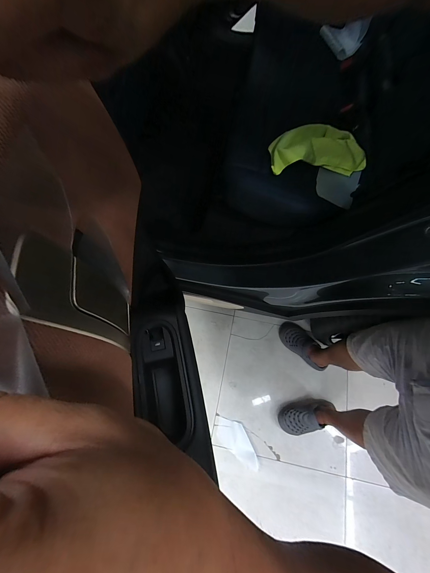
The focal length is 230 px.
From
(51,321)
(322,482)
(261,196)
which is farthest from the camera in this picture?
(322,482)

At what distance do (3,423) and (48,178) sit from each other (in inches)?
5.98

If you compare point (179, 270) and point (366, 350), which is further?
point (179, 270)

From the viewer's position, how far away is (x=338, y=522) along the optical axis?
0.957 m

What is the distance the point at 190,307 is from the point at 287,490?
908 millimetres

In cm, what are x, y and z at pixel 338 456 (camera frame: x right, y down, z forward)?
(55.2, 75.7, 102.9)

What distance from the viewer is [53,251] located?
147 mm

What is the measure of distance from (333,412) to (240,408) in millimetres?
394

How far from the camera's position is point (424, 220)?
486 mm

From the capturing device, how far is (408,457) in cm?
49.7

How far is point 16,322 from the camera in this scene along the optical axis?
0.361 ft

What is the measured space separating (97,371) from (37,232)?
0.096 metres

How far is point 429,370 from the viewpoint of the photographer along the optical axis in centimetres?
47.5

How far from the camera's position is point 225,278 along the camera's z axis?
84.8 centimetres

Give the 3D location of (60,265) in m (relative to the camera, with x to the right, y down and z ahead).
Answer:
(-0.100, -0.014, 0.150)

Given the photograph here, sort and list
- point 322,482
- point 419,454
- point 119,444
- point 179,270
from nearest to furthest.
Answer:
point 119,444 → point 419,454 → point 179,270 → point 322,482

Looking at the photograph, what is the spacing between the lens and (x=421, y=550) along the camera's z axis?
3.034 feet

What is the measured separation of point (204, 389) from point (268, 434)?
357 mm

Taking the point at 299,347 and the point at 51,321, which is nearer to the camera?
the point at 51,321

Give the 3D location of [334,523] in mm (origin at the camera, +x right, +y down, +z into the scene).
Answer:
(494, 982, 955)

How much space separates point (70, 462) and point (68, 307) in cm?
10.8

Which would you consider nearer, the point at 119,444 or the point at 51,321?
the point at 119,444

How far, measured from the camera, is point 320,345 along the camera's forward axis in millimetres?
1095
